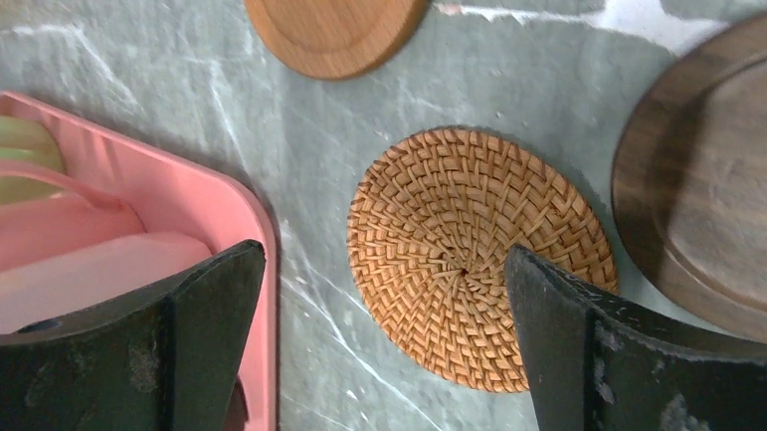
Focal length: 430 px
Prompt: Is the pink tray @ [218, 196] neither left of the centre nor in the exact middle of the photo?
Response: No.

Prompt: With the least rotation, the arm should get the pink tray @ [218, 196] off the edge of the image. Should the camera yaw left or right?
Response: Right.

